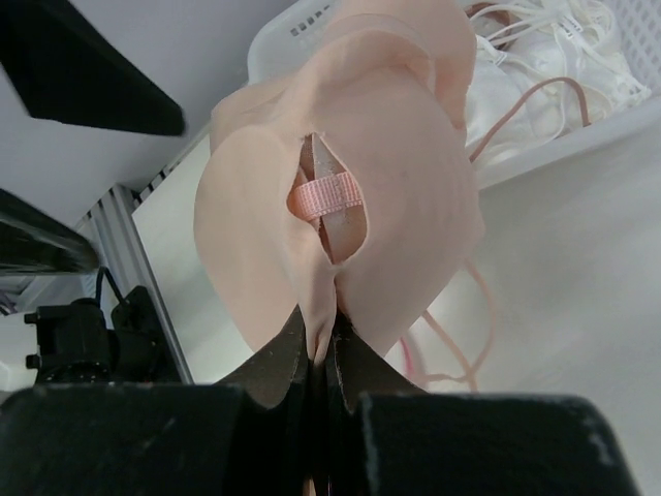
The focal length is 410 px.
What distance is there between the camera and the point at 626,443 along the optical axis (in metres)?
0.285

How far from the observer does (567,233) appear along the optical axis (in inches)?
13.30

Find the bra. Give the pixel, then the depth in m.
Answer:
(382, 207), 0.099 m

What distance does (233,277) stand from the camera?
0.163 m

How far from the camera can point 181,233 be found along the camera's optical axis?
0.566 metres

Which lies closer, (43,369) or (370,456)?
(370,456)

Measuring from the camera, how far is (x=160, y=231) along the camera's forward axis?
0.587 metres

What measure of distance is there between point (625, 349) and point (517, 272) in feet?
0.310

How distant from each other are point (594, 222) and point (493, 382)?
6.16 inches

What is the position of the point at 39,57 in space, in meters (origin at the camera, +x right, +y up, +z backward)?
(-0.119, 0.079, -0.163)

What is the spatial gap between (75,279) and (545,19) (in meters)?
0.731

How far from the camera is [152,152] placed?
65.9 cm

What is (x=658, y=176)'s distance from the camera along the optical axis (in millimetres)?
317

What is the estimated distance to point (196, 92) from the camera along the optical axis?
2.034 ft

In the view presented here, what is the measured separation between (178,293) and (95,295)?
0.143 meters

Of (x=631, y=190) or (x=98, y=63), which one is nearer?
(x=98, y=63)

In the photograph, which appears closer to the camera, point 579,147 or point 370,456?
point 370,456

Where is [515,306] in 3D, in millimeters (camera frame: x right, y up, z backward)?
(158, -47, -342)
